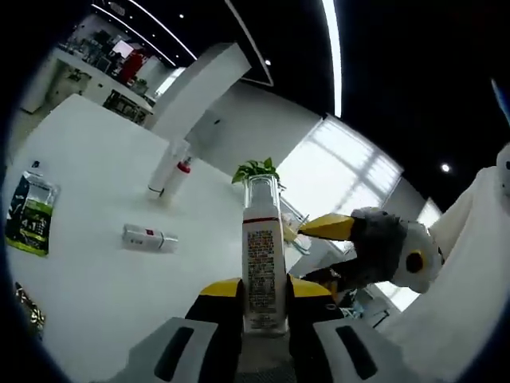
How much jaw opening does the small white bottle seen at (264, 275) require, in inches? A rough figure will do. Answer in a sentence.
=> A grasp on the small white bottle seen at (264, 275) requires a jaw opening of about 1 in.
